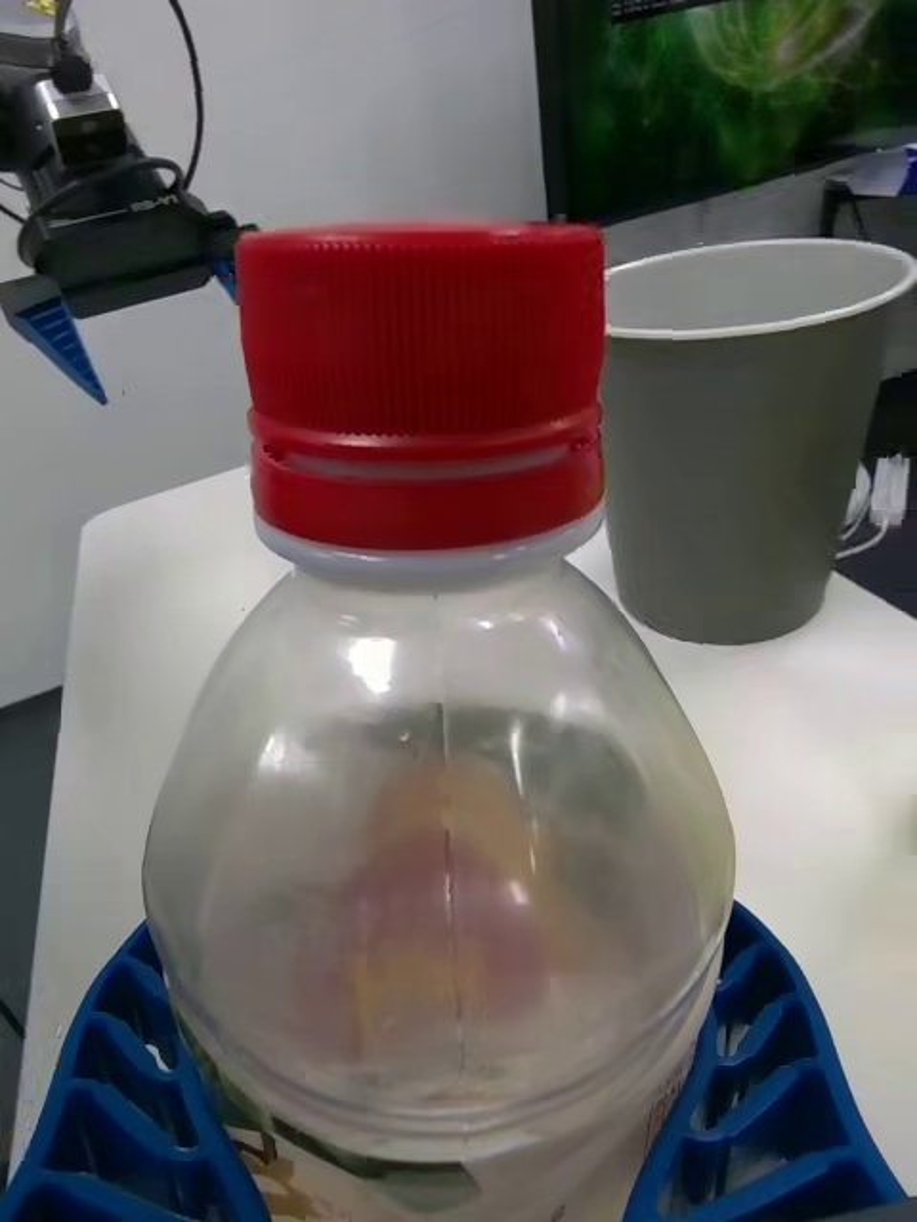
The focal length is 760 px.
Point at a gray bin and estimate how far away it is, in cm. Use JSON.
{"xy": [736, 422], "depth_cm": 42.5}
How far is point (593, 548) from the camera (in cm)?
67.2
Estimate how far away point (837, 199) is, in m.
2.09
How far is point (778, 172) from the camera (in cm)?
160.9
